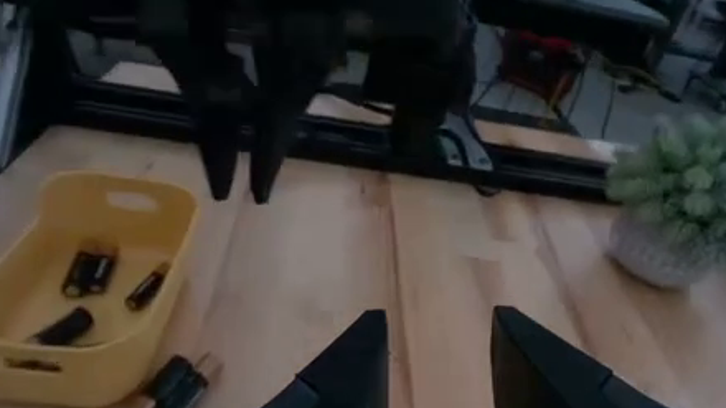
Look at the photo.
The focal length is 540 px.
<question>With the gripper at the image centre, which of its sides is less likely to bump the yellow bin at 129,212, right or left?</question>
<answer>Right.</answer>
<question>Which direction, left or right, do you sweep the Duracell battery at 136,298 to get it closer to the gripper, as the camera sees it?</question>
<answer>Right.</answer>
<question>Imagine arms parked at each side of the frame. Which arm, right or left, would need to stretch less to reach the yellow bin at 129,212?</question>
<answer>Left.</answer>
